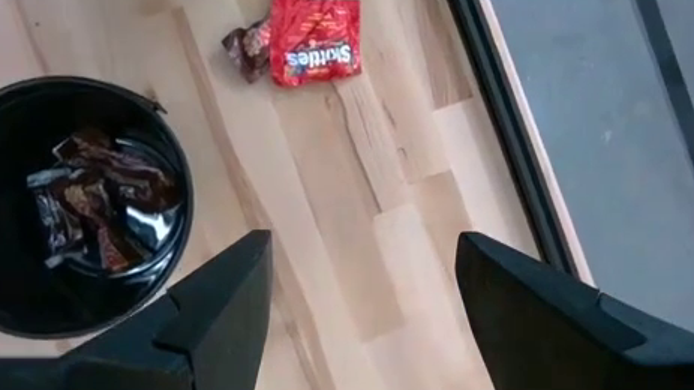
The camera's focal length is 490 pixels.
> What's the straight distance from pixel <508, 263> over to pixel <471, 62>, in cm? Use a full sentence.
The real-world distance between pixel <508, 263> and pixel <471, 62> is approximately 39.0 cm.
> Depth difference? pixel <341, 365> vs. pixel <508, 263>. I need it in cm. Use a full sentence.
Along the optical axis, pixel <341, 365> is offset behind pixel <508, 263> by 32.4 cm.
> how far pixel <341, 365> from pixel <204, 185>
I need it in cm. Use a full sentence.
The Euclidean distance from pixel <341, 365> to pixel <204, 185> measures 18.7 cm.
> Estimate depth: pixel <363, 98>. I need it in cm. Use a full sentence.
The distance between the lens and pixel <363, 98> is 42.6 cm.
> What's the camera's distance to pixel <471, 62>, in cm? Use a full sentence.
From the viewpoint of this photo, pixel <471, 62> is 44.5 cm away.
